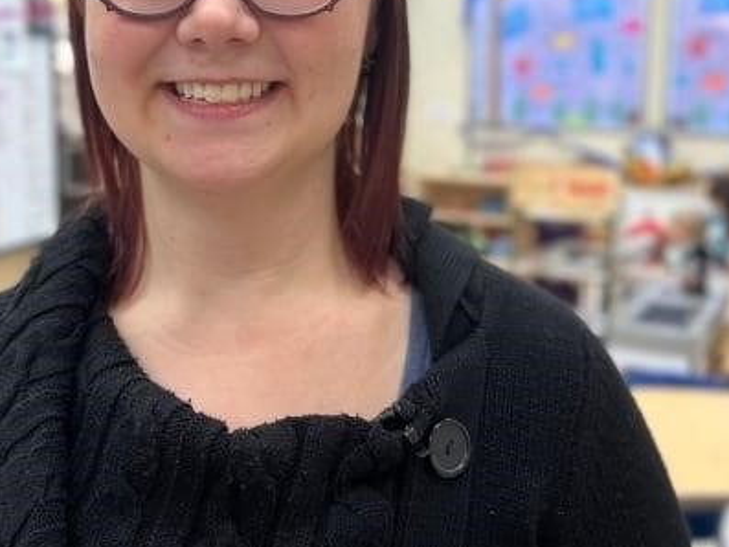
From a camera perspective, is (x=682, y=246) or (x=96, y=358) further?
(x=682, y=246)

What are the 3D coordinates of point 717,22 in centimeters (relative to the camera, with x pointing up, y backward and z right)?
(147, -636, 204)

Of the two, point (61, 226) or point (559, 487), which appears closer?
point (559, 487)

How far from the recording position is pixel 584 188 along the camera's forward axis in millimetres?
4797

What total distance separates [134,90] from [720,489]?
2.23 m

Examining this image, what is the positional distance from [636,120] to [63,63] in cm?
345

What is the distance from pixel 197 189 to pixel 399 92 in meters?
0.24

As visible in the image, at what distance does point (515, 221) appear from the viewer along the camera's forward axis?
213 inches

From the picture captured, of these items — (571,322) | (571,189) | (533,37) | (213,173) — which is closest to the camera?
(213,173)

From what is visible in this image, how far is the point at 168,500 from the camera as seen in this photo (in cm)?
83

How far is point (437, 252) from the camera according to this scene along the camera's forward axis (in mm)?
972

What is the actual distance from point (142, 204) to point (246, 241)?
18cm

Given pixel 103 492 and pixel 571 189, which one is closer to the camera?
pixel 103 492

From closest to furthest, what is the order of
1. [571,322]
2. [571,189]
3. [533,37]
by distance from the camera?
[571,322]
[571,189]
[533,37]

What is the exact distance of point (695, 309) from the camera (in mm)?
4395

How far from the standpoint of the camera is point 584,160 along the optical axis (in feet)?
22.0

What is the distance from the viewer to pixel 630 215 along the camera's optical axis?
5826 mm

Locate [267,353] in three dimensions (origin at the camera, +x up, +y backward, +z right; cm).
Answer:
(-7, -90, -8)

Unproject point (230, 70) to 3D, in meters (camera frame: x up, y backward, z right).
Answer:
(0.15, -0.77, -0.10)

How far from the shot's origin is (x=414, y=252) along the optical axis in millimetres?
991

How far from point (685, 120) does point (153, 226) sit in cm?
603

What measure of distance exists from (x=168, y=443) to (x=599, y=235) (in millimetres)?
5214

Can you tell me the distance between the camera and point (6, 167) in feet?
17.1
